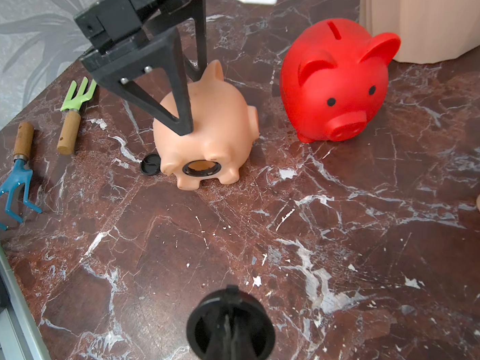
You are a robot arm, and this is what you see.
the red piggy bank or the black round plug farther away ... The red piggy bank.
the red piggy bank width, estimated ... 10.5 cm.
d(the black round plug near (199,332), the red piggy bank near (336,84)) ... 21.5 cm.
